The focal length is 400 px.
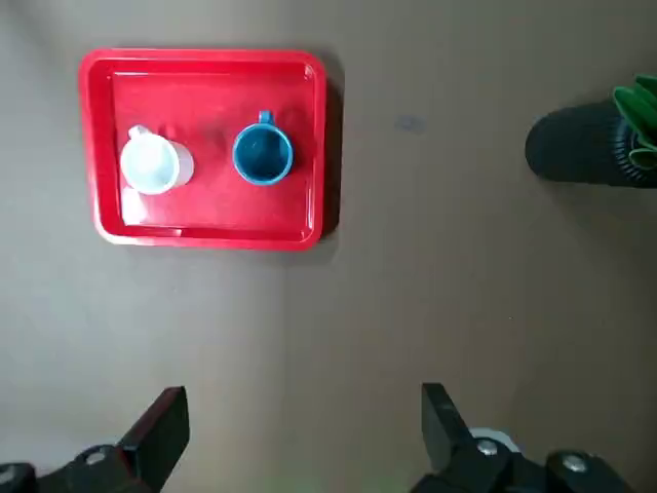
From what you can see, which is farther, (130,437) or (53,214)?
(53,214)

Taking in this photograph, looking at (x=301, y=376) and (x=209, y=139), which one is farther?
(x=301, y=376)

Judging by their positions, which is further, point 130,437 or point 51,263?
point 51,263

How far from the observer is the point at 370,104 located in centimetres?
54.7

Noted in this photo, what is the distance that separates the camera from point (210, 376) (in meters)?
0.643

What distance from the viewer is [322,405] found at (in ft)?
2.110

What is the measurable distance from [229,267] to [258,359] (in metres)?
0.156

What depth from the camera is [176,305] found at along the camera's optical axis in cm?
62.1

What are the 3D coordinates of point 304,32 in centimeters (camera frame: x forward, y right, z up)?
(53.2, -3.4, 29.0)

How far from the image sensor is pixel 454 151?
55.4cm

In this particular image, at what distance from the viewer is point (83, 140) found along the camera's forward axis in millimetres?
575

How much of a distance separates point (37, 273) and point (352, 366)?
1.699 feet

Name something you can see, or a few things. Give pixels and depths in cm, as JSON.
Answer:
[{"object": "blue cup", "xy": [263, 155], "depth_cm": 56.0}, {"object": "red tray", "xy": [205, 221], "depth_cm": 59.1}, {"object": "white cup", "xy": [155, 164], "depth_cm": 54.5}]

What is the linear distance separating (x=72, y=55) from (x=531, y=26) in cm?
62.6

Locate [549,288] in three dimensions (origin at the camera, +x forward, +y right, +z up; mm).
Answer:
(586, 326, -59)

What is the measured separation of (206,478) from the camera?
68.3 cm

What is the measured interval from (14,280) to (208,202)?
345 millimetres

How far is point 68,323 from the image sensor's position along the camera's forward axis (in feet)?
2.087
